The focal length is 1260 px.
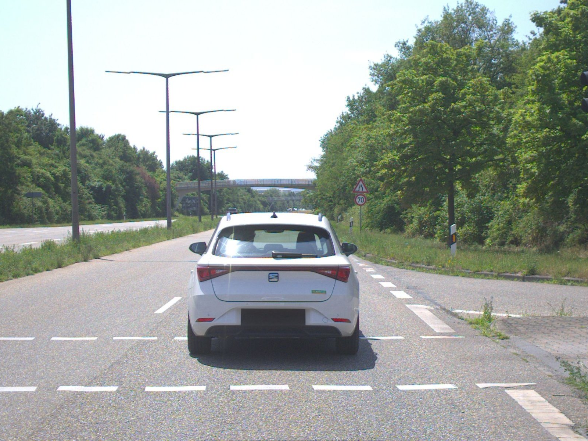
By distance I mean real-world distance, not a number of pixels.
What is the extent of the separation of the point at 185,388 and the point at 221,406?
95 centimetres

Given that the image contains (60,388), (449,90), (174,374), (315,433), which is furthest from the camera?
(449,90)

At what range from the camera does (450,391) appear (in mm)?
10373

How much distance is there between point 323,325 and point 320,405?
1902mm

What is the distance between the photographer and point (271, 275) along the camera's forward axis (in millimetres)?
11546

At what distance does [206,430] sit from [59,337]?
6.19m

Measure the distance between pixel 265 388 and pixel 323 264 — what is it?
159cm

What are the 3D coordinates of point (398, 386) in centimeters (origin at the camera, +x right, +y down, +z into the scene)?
(89, 140, 1069)

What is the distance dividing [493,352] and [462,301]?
21.7ft

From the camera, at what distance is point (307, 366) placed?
39.3 feet

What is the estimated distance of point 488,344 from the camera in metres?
13.8

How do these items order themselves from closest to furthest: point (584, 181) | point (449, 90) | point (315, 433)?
1. point (315, 433)
2. point (584, 181)
3. point (449, 90)

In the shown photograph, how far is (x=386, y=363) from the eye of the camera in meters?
12.1

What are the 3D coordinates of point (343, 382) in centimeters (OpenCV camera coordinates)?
(42, 139, 1093)

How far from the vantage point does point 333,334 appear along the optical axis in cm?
1145

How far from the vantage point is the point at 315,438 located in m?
8.28

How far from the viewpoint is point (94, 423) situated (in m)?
8.81

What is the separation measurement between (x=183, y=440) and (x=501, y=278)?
18.4 m

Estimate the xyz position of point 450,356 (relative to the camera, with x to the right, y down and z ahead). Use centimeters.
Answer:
(159, 137, 1276)

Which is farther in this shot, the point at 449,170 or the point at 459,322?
the point at 449,170

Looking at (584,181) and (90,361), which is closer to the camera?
(90,361)

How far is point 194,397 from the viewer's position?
10018mm

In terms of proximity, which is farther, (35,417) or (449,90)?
(449,90)
